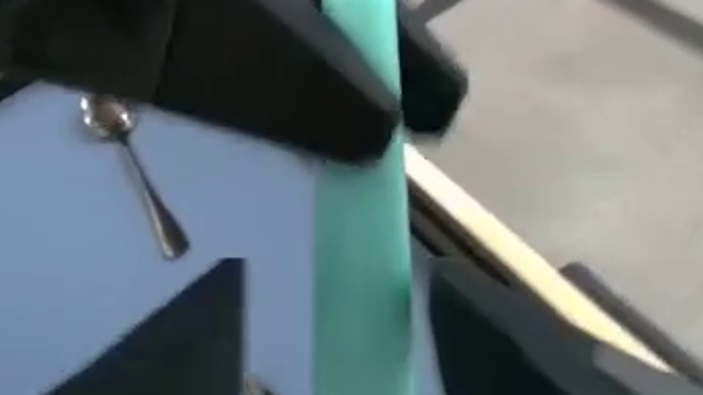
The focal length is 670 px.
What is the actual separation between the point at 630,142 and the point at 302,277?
4.170 feet

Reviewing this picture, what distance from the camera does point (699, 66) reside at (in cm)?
159.2

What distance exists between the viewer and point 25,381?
0.375m

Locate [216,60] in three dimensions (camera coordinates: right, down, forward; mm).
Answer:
(-20, -20, 98)

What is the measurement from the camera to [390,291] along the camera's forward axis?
0.099 m

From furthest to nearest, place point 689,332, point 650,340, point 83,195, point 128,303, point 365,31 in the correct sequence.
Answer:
point 689,332
point 83,195
point 128,303
point 650,340
point 365,31

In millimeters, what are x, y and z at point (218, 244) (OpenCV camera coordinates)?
(-84, 30, 414)

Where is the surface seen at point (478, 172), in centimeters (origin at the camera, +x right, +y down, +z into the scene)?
(27.4, -5.4, 149.7)

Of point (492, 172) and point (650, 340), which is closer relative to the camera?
point (650, 340)

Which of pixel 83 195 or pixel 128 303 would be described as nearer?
pixel 128 303

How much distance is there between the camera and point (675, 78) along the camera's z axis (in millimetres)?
1577

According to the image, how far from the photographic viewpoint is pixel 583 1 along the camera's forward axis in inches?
70.08

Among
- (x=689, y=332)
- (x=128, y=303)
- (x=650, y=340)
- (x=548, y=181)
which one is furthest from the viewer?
(x=548, y=181)

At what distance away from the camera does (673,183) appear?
141.3 cm

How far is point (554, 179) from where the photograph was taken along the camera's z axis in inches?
57.46

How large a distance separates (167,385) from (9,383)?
1.223 feet

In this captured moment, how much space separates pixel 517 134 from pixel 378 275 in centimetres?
150.3

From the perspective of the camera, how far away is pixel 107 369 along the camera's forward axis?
0.066m

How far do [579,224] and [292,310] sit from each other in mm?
1117

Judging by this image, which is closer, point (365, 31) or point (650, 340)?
point (365, 31)

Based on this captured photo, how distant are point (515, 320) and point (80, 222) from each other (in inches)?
16.22

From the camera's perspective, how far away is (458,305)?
9.5 centimetres
